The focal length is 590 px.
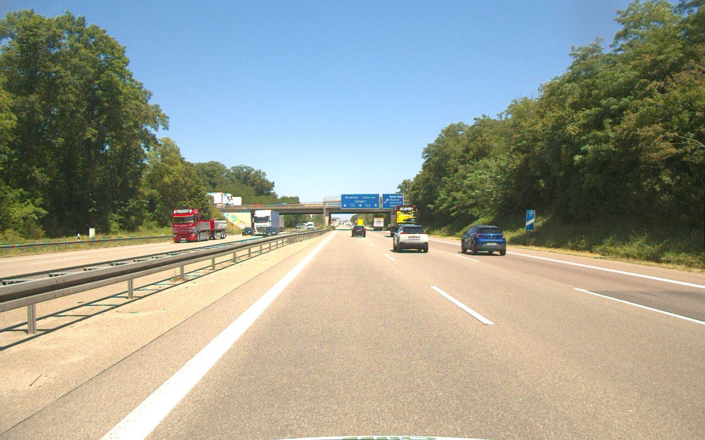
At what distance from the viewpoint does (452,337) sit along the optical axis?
8275 mm

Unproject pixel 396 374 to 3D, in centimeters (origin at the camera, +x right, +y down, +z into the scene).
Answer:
(40, 158, 620)

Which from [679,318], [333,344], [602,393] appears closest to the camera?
[602,393]

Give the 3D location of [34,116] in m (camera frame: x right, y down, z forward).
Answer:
(-37.66, -11.13, 69.01)

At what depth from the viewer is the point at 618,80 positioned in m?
40.4

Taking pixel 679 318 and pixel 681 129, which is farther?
pixel 681 129

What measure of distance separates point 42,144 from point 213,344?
76928 millimetres

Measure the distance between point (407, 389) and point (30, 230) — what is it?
7723cm

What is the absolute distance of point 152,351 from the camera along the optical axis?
734cm

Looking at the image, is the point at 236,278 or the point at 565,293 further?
the point at 236,278

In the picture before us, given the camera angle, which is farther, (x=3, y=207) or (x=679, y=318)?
(x=3, y=207)

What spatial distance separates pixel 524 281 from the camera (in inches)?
676

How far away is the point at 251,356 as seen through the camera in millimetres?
6971

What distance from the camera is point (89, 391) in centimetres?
557

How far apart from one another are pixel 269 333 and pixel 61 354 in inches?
106

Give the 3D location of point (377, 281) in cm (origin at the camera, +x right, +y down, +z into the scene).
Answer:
(54, 174, 1663)

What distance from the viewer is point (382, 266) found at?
901 inches

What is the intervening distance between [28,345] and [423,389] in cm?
538

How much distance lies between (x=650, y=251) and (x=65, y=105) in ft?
244

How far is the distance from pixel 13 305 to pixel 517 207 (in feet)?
208

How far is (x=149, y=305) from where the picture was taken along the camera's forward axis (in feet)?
37.9

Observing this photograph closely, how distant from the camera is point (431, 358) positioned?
22.6 feet

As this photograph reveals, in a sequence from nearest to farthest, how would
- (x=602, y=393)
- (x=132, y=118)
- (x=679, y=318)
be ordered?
1. (x=602, y=393)
2. (x=679, y=318)
3. (x=132, y=118)
